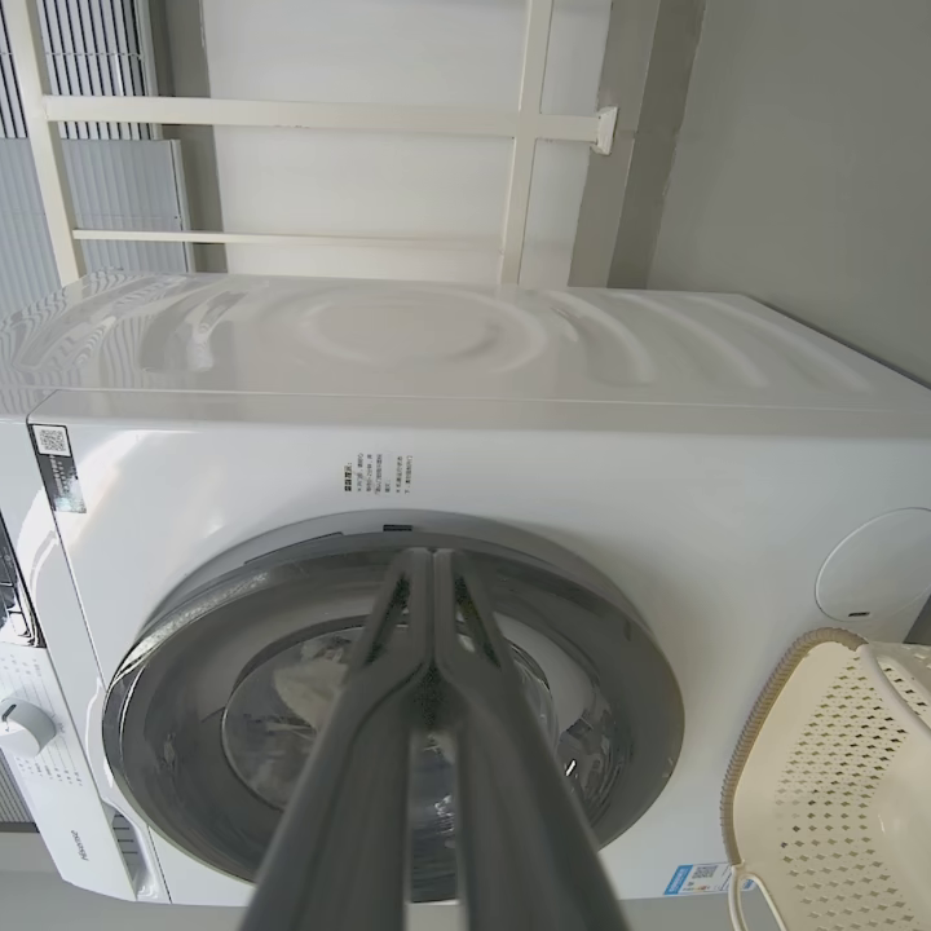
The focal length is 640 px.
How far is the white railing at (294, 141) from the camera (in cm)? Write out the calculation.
Real span ≈ 88.8 cm
Opposite edges: (30, 141), (610, 141)
Span in pixels = 610 − 30 = 580 px
Depth = focal length × real span / span in pixels = 640 × 88.8 / 580 = 98.0 cm
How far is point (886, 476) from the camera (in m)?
0.429
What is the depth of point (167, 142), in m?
1.027
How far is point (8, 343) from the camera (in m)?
0.488
